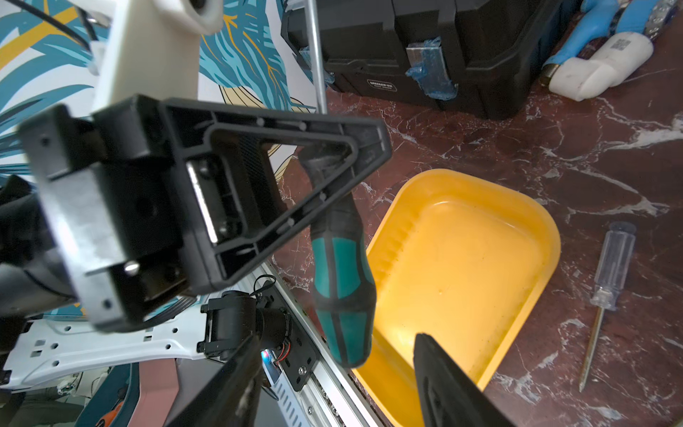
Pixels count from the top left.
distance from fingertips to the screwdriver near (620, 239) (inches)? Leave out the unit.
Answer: 11.2
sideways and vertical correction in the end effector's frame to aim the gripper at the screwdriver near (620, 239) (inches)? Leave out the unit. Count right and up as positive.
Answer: (10.0, -1.2)
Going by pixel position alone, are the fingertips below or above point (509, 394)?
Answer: above
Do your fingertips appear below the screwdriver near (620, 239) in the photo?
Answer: yes
